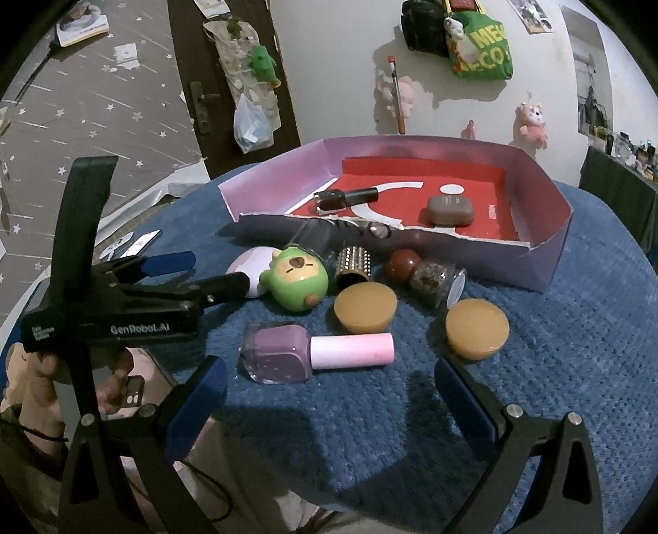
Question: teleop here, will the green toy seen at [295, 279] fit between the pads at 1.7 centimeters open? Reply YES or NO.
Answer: NO

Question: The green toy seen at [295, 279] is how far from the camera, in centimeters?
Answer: about 15.6 centimeters

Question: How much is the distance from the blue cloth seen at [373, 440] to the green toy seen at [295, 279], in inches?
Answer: about 4.1 inches

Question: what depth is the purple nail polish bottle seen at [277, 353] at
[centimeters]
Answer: about 11.4 centimeters

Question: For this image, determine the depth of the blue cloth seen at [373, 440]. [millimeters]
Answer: about 100 millimeters

